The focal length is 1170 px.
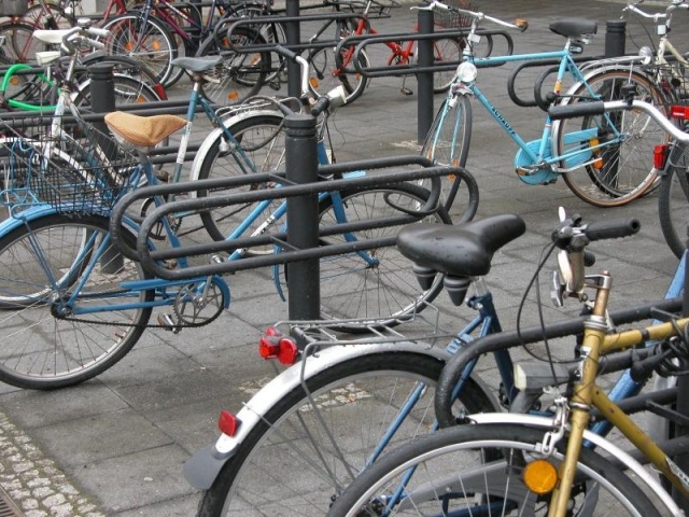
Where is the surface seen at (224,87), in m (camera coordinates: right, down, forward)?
(-1.04, -1.48, 10.19)

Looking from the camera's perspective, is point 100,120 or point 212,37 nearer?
point 100,120

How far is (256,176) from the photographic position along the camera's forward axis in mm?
3953

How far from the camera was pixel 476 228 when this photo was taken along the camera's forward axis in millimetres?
2756

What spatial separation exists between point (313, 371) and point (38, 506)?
1.38 m

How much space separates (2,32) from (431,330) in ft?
26.0

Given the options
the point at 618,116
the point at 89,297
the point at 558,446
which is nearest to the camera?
the point at 558,446

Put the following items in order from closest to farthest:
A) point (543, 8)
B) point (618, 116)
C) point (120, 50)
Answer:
point (618, 116) < point (120, 50) < point (543, 8)

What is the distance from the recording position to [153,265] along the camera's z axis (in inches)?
146

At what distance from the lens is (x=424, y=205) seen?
4555 mm

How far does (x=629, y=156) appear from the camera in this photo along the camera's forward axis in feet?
23.5

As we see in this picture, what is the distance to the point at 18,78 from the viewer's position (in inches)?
354

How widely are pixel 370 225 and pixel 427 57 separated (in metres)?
4.28

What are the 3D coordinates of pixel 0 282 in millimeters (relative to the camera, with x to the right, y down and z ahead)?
(-1584, 112, 5398)

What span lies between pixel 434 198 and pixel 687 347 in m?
2.02

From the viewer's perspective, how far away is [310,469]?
388cm

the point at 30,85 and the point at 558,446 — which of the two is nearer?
the point at 558,446

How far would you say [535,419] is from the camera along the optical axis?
2.43 metres

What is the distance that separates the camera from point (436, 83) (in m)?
11.5

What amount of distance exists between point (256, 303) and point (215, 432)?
4.91ft

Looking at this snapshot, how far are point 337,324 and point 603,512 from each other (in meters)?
0.83

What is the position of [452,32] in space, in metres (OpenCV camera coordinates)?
(0.73, -1.51, 7.88)

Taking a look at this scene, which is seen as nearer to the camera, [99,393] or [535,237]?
[99,393]
